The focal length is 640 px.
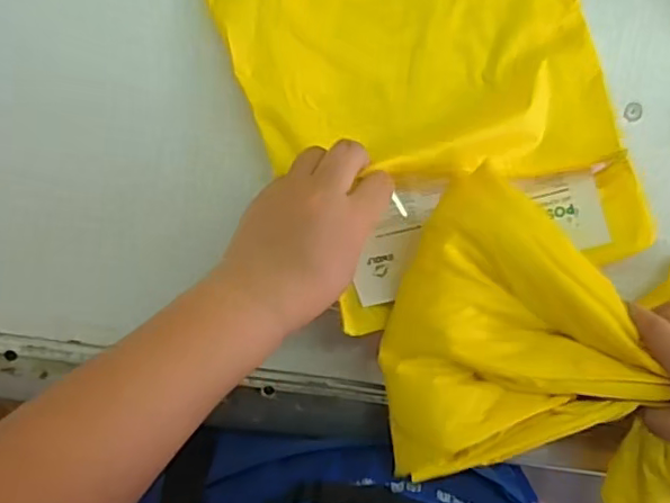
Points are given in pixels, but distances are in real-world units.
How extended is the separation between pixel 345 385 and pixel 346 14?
0.274m

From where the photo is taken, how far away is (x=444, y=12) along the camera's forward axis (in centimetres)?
46.9

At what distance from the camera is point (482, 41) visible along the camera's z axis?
468mm

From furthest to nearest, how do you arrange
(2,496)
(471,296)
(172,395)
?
1. (471,296)
2. (172,395)
3. (2,496)

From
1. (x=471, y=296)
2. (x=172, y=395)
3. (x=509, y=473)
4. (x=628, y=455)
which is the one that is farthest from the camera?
(x=509, y=473)

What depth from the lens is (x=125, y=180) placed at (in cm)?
48.5

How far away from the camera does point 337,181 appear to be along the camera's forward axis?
0.385 metres

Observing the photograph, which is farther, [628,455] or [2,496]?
[628,455]

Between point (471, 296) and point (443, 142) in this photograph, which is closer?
point (471, 296)

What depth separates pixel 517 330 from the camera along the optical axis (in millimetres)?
398

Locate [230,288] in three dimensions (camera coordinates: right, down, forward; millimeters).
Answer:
(-55, 21, 366)

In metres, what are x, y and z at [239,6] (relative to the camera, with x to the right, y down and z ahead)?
(-0.062, -0.169, 0.464)

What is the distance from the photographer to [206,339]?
356 mm

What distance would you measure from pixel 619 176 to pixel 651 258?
85mm

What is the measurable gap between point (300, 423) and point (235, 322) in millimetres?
166

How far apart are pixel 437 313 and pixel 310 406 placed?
0.477ft

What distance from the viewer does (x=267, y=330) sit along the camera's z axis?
37.2 centimetres

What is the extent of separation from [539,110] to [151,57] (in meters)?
0.276

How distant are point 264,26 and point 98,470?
305mm

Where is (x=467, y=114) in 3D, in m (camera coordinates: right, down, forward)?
(0.100, -0.101, 0.466)

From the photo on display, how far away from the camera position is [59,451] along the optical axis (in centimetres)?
31.5

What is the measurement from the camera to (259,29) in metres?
0.465

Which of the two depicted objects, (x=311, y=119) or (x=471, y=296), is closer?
(x=471, y=296)
